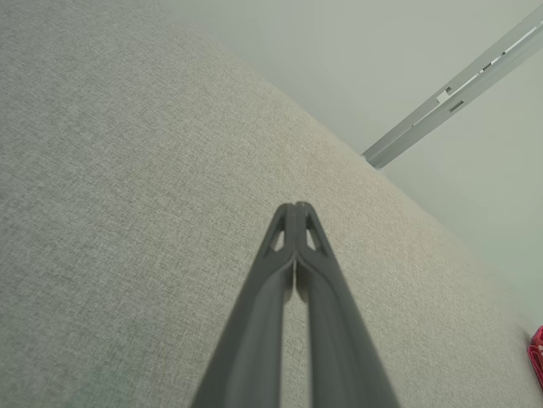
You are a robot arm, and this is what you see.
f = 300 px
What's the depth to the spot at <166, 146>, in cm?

22.9 cm.

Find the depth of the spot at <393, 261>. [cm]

32.6 cm.

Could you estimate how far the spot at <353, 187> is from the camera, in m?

0.368 m.

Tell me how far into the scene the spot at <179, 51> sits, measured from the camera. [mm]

316 mm.

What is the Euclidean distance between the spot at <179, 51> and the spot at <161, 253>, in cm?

23.4 cm.

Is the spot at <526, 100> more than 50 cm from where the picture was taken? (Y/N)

Y.

